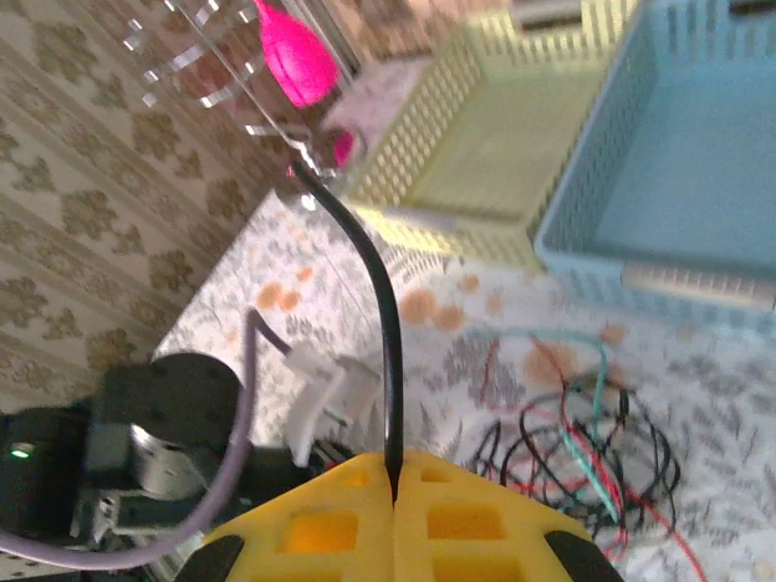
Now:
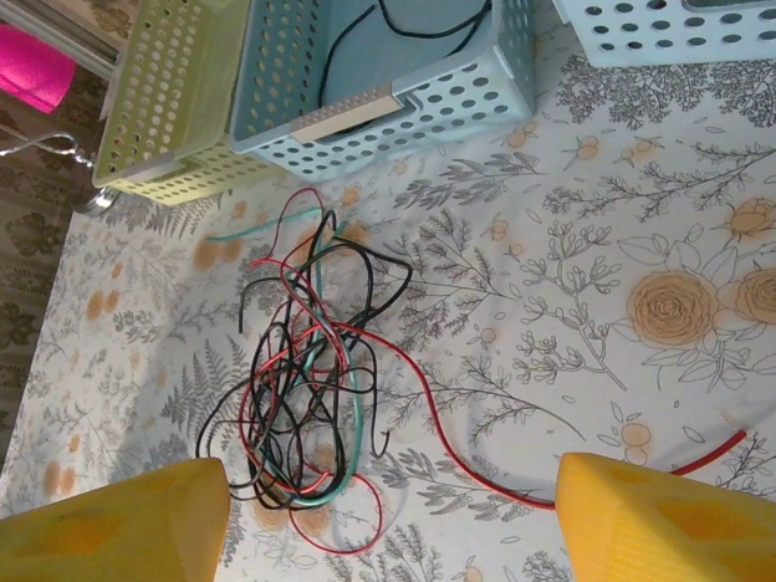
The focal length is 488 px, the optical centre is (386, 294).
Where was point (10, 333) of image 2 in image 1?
[169, 278]
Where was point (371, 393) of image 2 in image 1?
hidden
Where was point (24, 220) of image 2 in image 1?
[223, 183]
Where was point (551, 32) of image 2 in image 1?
out of view
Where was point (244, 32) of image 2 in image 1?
[575, 142]
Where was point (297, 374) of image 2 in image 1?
hidden
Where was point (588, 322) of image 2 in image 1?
out of view
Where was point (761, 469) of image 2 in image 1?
out of view
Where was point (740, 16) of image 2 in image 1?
out of view
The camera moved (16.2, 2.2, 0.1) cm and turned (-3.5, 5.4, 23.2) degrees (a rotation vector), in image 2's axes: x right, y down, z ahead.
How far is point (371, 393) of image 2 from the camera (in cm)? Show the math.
Match in image 1: hidden, so can't triangulate
Estimated depth ≈ 33.0 cm
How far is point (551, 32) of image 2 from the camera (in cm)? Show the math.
Match in image 1: out of view, so can't triangulate
Estimated depth ≈ 31.9 cm
